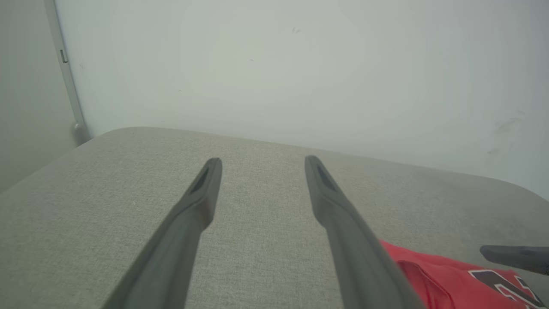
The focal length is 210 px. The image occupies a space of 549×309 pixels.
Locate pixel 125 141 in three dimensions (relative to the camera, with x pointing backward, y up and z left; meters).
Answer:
(-0.420, 0.009, 0.300)

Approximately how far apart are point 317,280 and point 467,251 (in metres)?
0.229

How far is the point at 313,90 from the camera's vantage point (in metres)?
0.628

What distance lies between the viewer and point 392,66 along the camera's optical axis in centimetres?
58.9

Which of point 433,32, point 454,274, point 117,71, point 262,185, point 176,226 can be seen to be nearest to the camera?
point 176,226

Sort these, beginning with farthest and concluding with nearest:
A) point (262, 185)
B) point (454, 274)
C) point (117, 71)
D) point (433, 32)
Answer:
point (117, 71), point (433, 32), point (262, 185), point (454, 274)

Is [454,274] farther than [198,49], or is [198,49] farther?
[198,49]

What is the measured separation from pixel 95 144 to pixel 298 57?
522mm

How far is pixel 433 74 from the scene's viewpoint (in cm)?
59.3

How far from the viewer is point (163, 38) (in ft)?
1.919

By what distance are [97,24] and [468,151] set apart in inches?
48.36

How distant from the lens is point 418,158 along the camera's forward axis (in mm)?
716

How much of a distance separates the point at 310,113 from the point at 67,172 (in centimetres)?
57.6

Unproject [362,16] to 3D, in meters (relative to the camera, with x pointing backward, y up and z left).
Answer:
(-0.541, 0.335, -0.230)

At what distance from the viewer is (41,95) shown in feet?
1.853

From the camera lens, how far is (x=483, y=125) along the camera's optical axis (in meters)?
0.651

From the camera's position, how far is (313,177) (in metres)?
0.091

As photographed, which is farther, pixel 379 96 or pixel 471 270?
pixel 379 96

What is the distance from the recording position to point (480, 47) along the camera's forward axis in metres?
0.556

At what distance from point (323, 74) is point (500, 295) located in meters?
0.554

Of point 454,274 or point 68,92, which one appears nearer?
point 454,274

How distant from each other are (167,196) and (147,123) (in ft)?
1.717

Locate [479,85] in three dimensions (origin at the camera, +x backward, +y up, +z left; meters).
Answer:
(-0.599, 0.178, -0.611)
